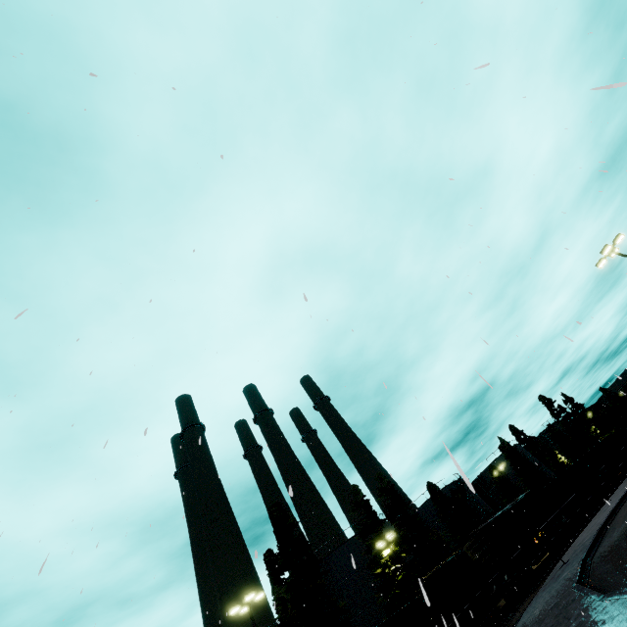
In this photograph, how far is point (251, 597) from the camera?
2133cm

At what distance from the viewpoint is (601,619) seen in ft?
31.8

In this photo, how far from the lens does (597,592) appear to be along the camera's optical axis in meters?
12.0

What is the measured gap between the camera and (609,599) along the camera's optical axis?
10406mm

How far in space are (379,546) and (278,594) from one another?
11778 mm

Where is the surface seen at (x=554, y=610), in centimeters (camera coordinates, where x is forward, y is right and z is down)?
(1498, 1150, 1421)

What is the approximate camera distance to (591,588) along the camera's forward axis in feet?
46.7

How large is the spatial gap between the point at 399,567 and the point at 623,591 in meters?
29.3

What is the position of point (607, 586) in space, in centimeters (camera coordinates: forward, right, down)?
(1299, 1220, 1131)

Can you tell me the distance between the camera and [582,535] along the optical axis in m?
27.5

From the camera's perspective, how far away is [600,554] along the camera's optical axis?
1873 centimetres

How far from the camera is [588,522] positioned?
32875mm

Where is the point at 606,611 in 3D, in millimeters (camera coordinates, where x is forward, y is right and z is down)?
(9812, 9184, 9337)

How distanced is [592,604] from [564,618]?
2.12 meters

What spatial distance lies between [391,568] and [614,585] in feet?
80.1

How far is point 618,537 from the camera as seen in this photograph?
18.6 metres
